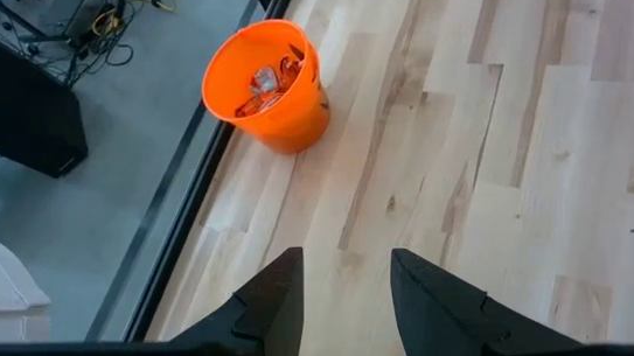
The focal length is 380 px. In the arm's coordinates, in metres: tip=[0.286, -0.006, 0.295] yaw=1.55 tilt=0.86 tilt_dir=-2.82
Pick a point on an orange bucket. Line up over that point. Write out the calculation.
Orange bucket: at (288, 125)
Going straight down, the gripper lands at: (439, 345)
Gap right in the picture ≈ -0.136 m
Gap up in the picture ≈ 0.247 m
Picture right, in the arm's axes = (cos(yaw), sin(yaw)) = (cos(1.55), sin(1.55)) = (0.021, 1.000)
Picture up, in the arm's axes = (-sin(yaw), cos(yaw)) = (-1.000, 0.021)
Move = gap right * picture right + gap up * picture up = -0.136 * (0.021, 1.000) + 0.247 * (-1.000, 0.021) = (-0.250, -0.131) m
New position = tip + move = (0.286, -0.006) + (-0.250, -0.131) = (0.036, -0.137) m
Distance to move = sqrt((-0.250)^2 + (-0.131)^2) = 0.282 m
Already lined up (within 0.02 m)? 0.282 >= 0.02, so no
